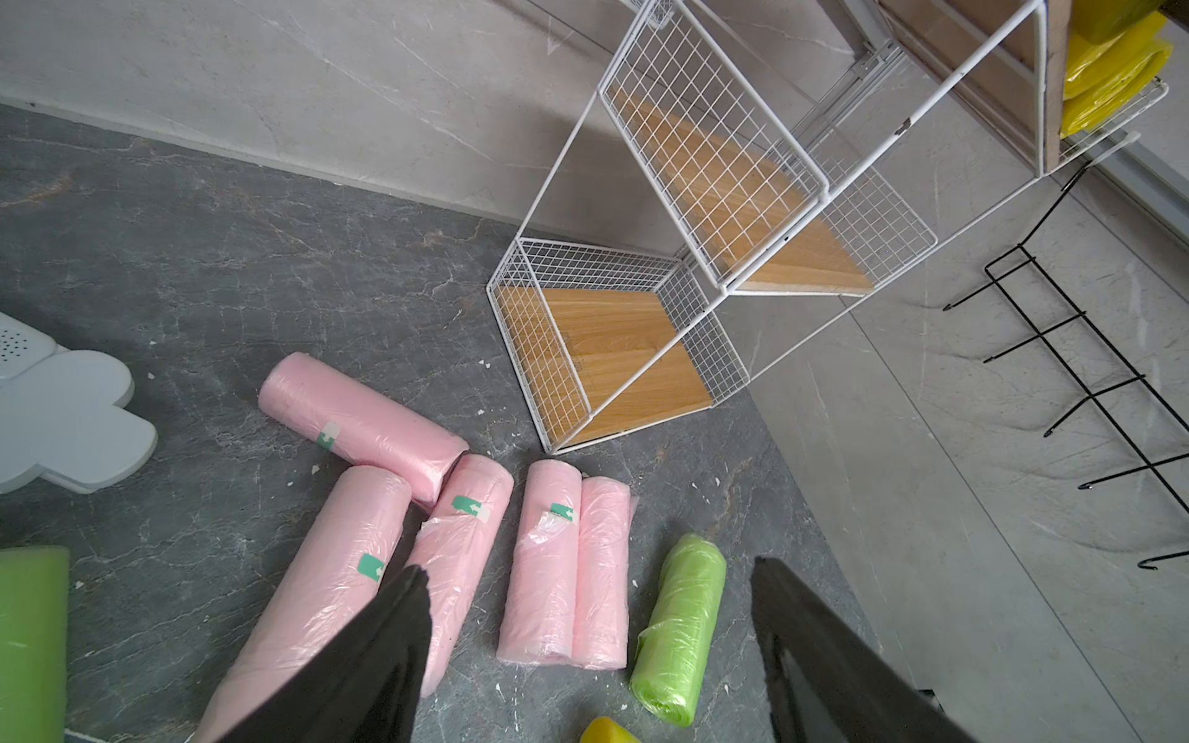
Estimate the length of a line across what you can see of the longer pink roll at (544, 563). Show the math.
Physical span: about 4.9 cm
Edge pixels: (513, 558), (577, 569)
Apparent span = sqrt((577 - 513)^2 + (569 - 558)^2) = 65 px
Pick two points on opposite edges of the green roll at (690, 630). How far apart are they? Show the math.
Physical span: about 5.3 cm
Edge pixels: (650, 621), (712, 636)
Apparent span = sqrt((712 - 650)^2 + (636 - 621)^2) = 64 px
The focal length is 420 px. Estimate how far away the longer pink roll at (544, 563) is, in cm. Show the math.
Distance = focal length * physical span / apparent span = 420 * 4.9 / 65 = 31.7 cm
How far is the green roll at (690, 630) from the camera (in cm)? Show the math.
Distance = focal length * physical span / apparent span = 420 * 5.3 / 64 = 34.8 cm
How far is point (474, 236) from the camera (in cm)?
51.8
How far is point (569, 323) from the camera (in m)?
0.513
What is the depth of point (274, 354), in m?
0.318
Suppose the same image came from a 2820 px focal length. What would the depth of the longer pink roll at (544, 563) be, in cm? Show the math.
Distance = focal length * physical span / apparent span = 2820 * 4.9 / 65 = 212.6 cm
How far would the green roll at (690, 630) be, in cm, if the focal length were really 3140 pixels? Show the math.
Distance = focal length * physical span / apparent span = 3140 * 5.3 / 64 = 260.0 cm
